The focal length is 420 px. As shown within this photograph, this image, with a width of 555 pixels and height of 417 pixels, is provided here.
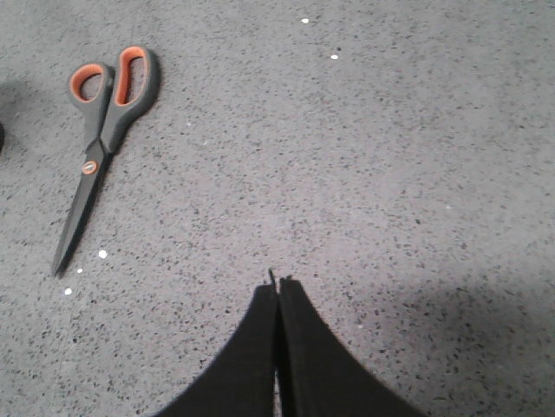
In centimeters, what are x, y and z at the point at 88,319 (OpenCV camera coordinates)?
(-11.8, 7.3, 26.3)

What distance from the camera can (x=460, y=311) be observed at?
0.726ft

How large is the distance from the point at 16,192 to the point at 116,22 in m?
0.183

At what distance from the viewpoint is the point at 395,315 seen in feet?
0.744

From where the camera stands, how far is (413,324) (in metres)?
0.223

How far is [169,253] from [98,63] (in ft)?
0.616

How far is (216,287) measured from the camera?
0.256 m

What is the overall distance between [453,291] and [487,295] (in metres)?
0.017

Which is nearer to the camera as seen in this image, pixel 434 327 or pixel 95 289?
pixel 434 327

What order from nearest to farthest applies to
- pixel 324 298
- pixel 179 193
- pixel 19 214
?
pixel 324 298 < pixel 179 193 < pixel 19 214

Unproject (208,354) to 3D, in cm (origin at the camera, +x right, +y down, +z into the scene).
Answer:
(-4.0, 8.7, 23.8)

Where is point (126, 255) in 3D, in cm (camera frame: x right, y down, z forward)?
(-10.1, 3.7, 27.9)

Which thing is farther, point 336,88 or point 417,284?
point 336,88

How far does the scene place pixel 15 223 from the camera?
1.018 ft

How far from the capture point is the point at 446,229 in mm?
242

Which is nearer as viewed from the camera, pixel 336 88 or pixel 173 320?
pixel 173 320

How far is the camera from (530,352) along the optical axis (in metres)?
0.206

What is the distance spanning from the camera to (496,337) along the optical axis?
212 mm

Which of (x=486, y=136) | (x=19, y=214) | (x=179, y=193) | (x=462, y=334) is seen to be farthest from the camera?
(x=19, y=214)

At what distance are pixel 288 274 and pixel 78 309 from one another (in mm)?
134

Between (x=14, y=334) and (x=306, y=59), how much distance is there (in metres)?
0.274

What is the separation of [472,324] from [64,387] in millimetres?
228

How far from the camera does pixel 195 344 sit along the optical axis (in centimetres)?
24.2
